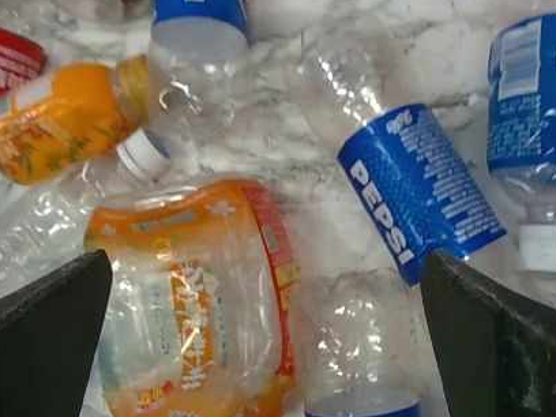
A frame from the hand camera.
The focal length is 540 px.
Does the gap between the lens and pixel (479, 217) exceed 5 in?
Yes

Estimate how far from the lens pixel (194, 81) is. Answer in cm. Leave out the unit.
33.3

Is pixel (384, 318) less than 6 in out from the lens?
No

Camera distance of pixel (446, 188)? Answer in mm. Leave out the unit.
239

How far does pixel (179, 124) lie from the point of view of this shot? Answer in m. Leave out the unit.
0.352

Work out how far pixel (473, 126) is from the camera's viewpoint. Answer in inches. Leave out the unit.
11.6

